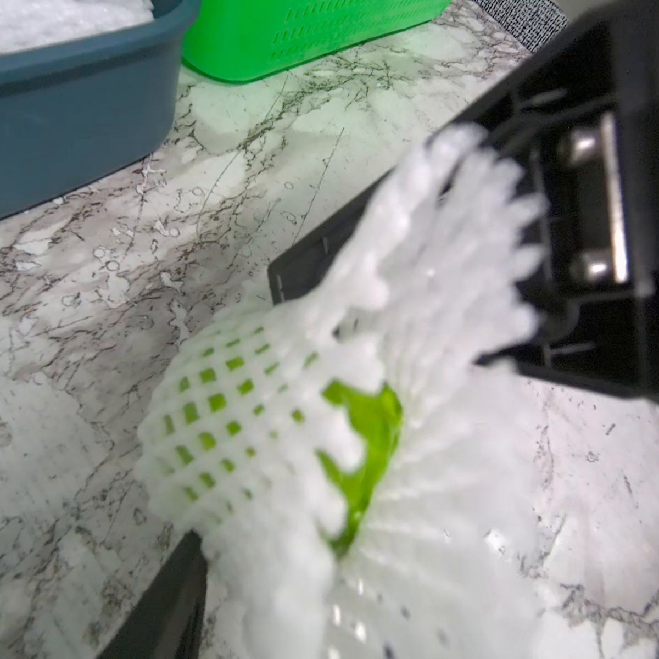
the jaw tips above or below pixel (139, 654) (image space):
above
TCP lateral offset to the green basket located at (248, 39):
left: 1.7 centimetres
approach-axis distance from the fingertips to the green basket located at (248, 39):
18.2 centimetres
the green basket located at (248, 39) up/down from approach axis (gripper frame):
up: 13.2 centimetres
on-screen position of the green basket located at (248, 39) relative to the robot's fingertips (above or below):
above
